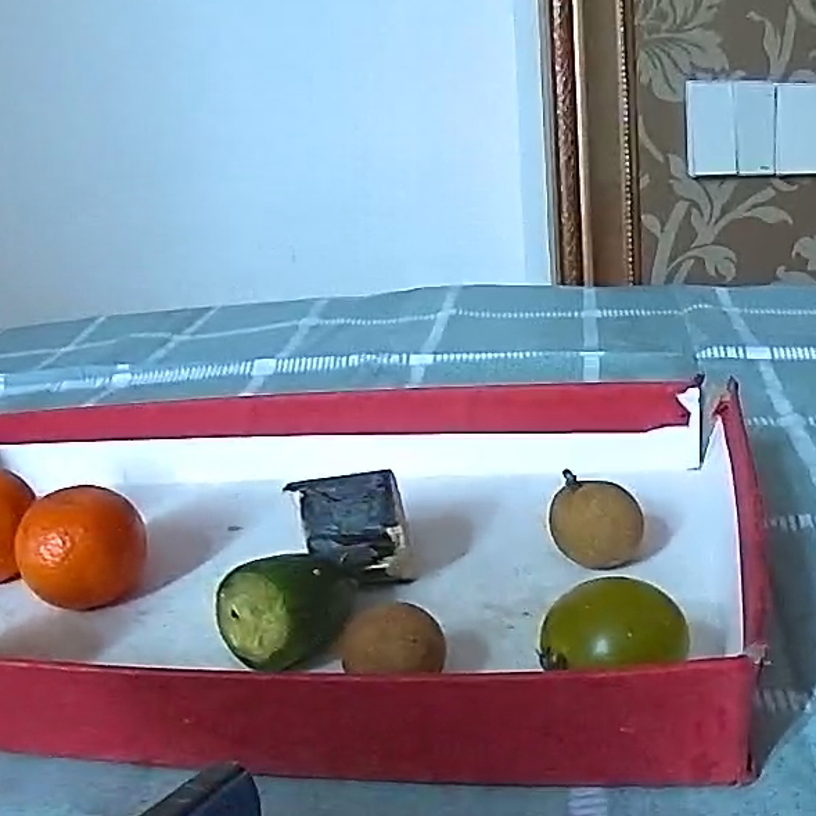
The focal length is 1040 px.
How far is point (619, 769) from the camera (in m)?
0.23
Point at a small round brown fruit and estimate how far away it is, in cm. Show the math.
Position in the image: (592, 514)
Opposite edges: (549, 512), (643, 536)
Span in pixels = sqrt((643 - 549)**2 + (536 - 512)**2) = 97 px
Actual span ~ 3.0 cm
Distance from the camera = focal length * actual span / span in pixels = 1040 * 3.0 / 97 = 32.2 cm
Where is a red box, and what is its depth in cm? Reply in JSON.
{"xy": [200, 464], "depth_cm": 40.1}
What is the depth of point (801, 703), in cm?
25.9
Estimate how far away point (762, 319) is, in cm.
60.5
